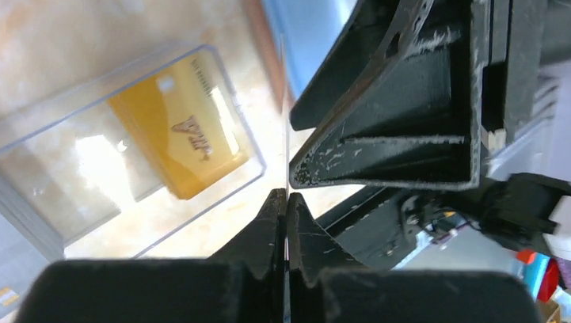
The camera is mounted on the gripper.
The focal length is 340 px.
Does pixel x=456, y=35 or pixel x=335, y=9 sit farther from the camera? Pixel x=335, y=9.
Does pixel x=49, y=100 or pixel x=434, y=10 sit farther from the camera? Pixel x=49, y=100.
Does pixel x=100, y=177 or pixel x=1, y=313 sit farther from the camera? Pixel x=100, y=177.
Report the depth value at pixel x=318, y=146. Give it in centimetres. Roughly 14.6 cm.
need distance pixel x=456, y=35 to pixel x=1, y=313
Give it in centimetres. Roughly 26.3 cm.
